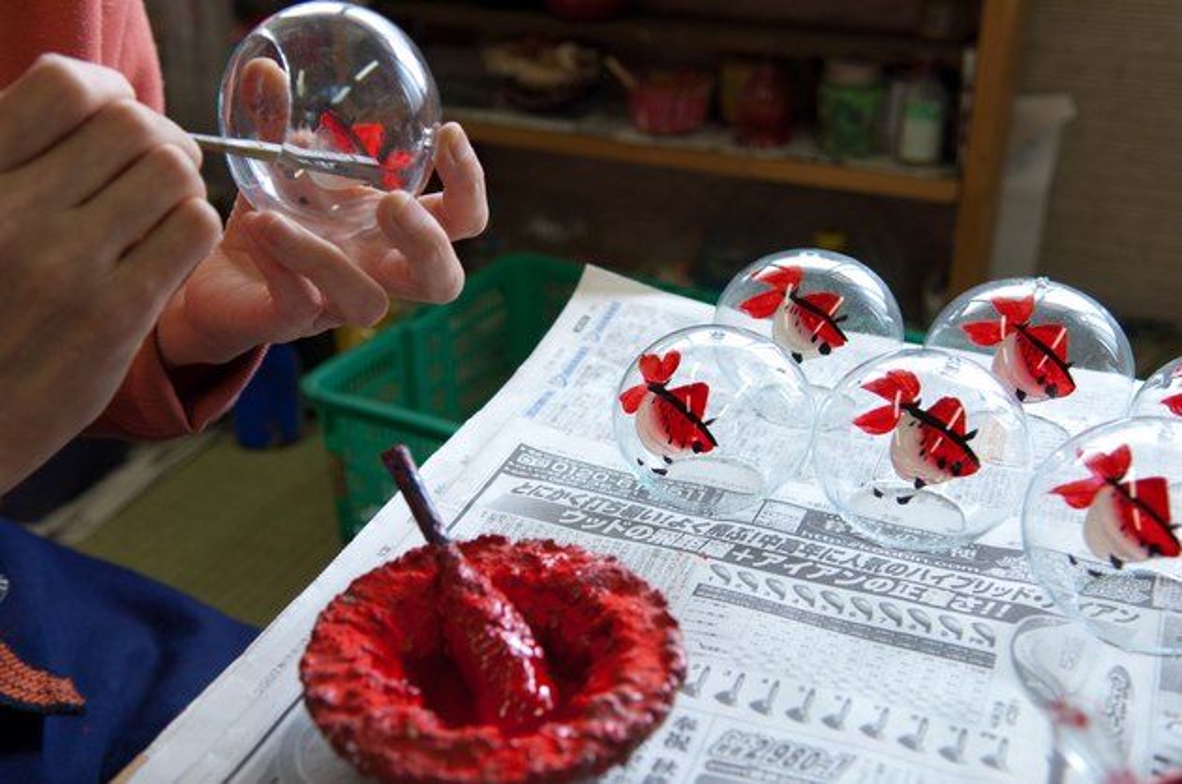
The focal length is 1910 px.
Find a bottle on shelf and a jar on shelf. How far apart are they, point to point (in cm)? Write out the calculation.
Bottle on shelf: at (848, 107), depth ≈ 171.0 cm
Jar on shelf: at (922, 119), depth ≈ 167.7 cm
Offset across the image ≈ 6.2 cm
Depth offset = 171.0 − 167.7 = 3.3 cm
Total distance = √(offset across the image² + depth offset²) = √(6.2² + 3.3²) = 7.0 cm
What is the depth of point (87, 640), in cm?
121.9
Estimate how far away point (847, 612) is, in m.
1.119
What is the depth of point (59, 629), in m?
1.211
